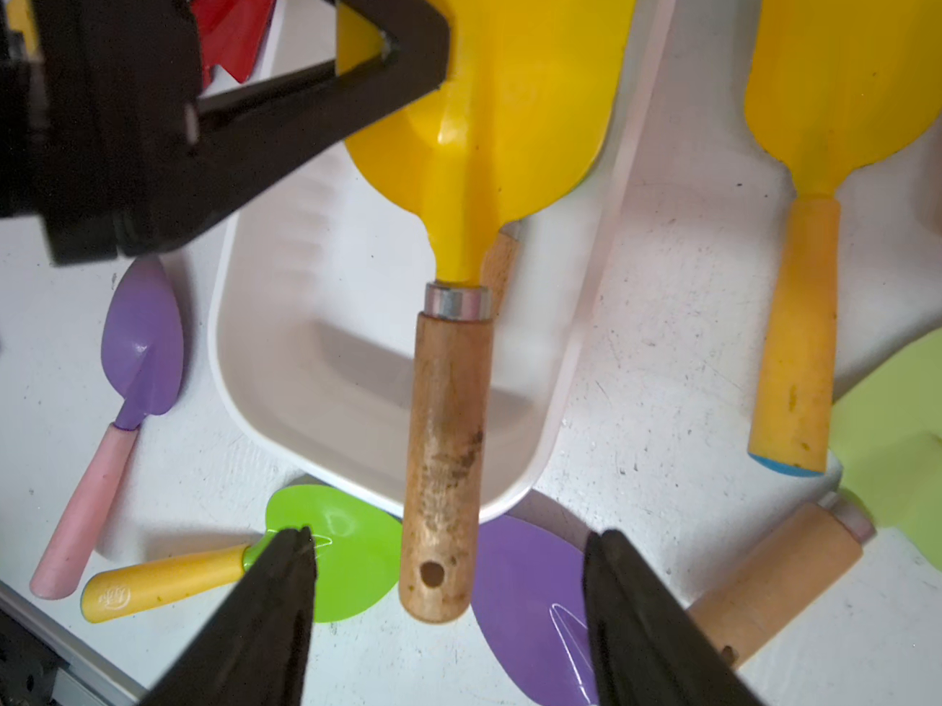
Operator: how far left or right do the fingers have to go to be in line with the storage box near (313,374)
(Unit: m)
Robot: left: 0.08m
Operator: I want to know the distance between the gripper fingertips and the yellow shovel near (501,37). (Unit: m)
Robot: approx. 0.11m
Operator: Estimate the distance between the camera and the storage box near (313,374). (Unit: m)
Robot: approx. 0.27m
